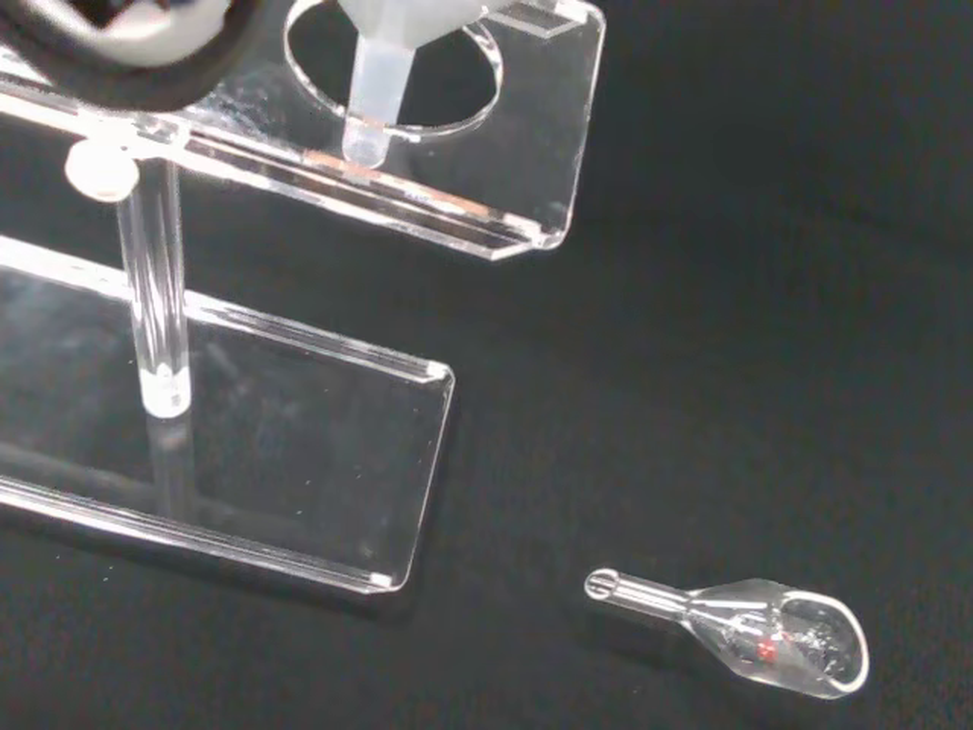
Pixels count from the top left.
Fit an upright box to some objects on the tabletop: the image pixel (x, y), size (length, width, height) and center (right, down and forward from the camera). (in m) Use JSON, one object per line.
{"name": "clear glass flask", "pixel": [766, 631], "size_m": [0.104, 0.031, 0.024], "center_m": [0.089, 0.094, 0.338]}

